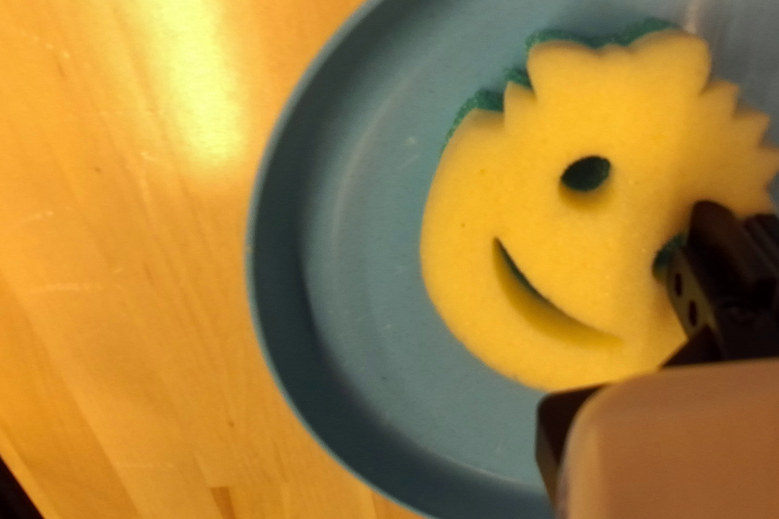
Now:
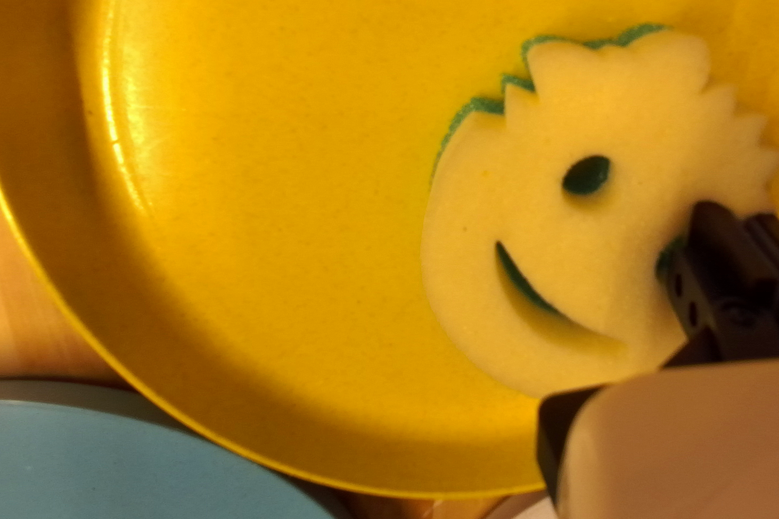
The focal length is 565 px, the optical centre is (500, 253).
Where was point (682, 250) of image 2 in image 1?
on the gripper
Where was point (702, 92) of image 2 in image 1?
moved
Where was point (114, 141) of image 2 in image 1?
out of view
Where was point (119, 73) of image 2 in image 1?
out of view
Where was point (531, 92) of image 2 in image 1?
moved
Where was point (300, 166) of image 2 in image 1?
out of view
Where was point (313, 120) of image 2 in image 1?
out of view
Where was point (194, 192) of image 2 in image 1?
out of view
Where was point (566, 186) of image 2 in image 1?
moved
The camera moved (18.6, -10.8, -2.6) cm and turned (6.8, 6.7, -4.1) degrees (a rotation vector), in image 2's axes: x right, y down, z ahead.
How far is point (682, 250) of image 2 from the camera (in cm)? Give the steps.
In image 1: it moves with the camera, so can't triangulate
Estimated depth ≈ 14.2 cm
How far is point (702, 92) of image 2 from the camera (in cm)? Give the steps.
In image 1: it moved, so can't triangulate
Estimated depth ≈ 14.2 cm
